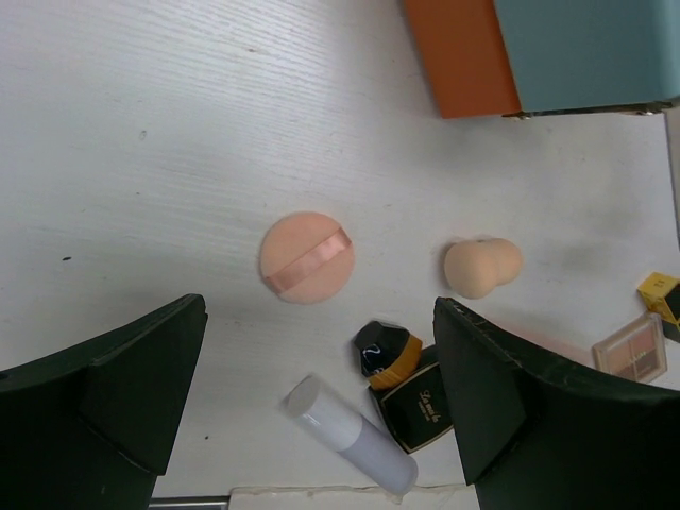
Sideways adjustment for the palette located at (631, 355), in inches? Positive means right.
11.0
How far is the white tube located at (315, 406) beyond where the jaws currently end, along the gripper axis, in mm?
17
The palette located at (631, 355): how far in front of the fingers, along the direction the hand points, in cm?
9.1
